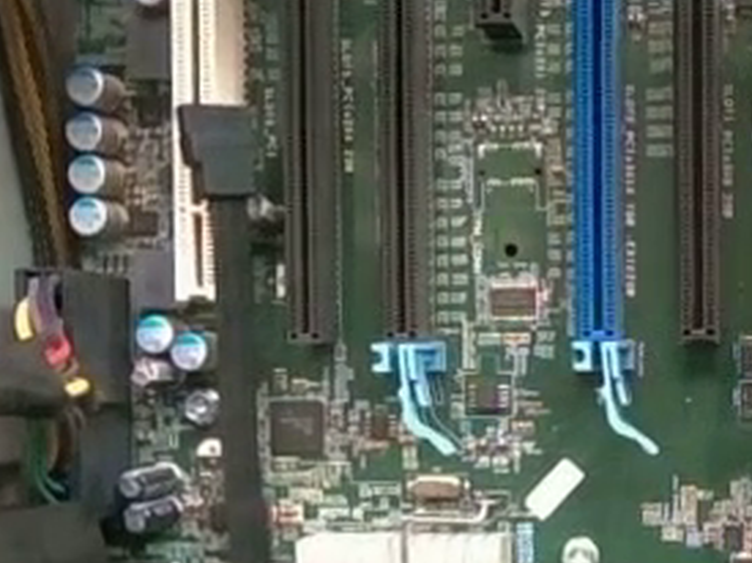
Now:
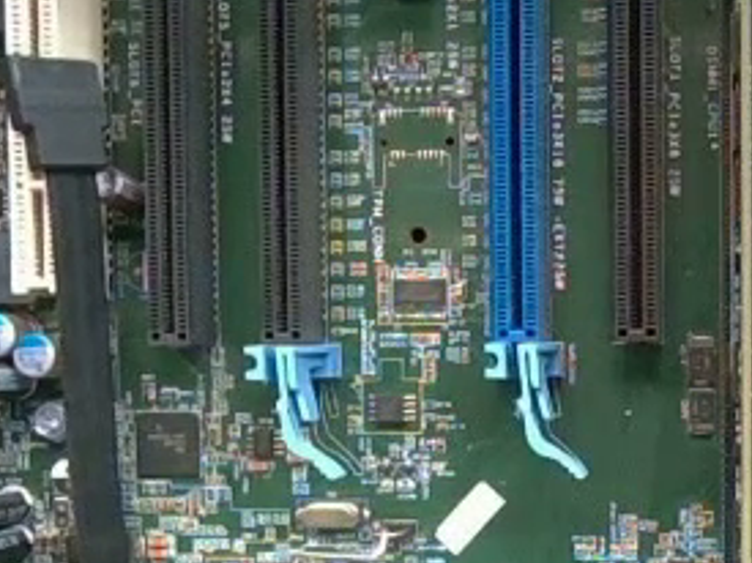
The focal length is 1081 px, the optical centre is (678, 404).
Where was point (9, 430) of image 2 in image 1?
[162, 415]
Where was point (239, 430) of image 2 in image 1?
[358, 415]
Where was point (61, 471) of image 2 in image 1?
[207, 449]
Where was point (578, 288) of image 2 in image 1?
[646, 295]
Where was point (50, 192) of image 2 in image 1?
[210, 216]
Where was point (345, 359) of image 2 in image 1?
[449, 355]
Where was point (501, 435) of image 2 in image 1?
[581, 419]
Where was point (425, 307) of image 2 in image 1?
[517, 311]
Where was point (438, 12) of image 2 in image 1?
[528, 63]
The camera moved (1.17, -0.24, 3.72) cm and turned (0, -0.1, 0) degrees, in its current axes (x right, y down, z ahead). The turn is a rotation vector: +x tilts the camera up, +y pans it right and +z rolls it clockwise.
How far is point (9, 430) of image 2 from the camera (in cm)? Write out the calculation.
In image 1: (162, 415)
Lens distortion: too large to triangulate
Estimated depth ≈ 20.0 cm
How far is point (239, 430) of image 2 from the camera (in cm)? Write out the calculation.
In image 1: (358, 415)
Lens distortion: small
With the camera's turn undone = (358, 415) rotated by (0, 0.1, 0) degrees = (360, 415)
Disparity in x = 360 - 239 = 121 px
Pixels from centre = 360 - 678 = -318 px
Depth = (focal length · move right - pixels from centre · move ahead) / disparity = (1081 · 1.17 - (-318) · 3.72) / 121 = (1264.77 - (-1182.96)) / 121 = 2447.73 / 121 = 20.2 cm
